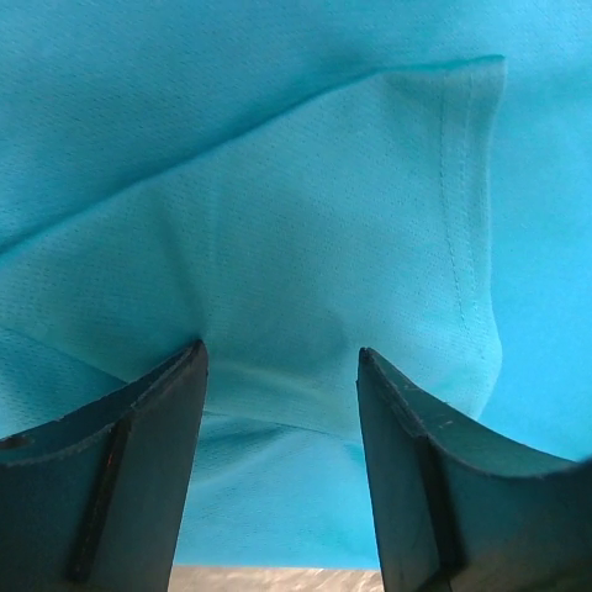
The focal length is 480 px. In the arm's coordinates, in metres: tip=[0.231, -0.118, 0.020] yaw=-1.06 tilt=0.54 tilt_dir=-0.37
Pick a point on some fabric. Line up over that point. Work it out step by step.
Fabric: pixel (72, 123)
Going straight down, the gripper lands at: (266, 336)
Gap right in the image ≈ -0.045 m
Gap up in the image ≈ 0.070 m
Image right, in the arm's axes = (cos(yaw), sin(yaw)) = (cos(-1.06), sin(-1.06)) = (0.489, -0.872)
Image up, in the arm's axes = (-sin(yaw), cos(yaw)) = (0.872, 0.489)
Move = gap right × image right + gap up × image up = -0.045 × (0.489, -0.872) + 0.070 × (0.872, 0.489) = (0.039, 0.073) m
New position = tip + move = (0.231, -0.118) + (0.039, 0.073) = (0.270, -0.045) m
Distance to move = √(0.039² + 0.073²) = 0.083 m
Lined up to begin with (within 0.02 m)? 0.083 ≥ 0.02, so no
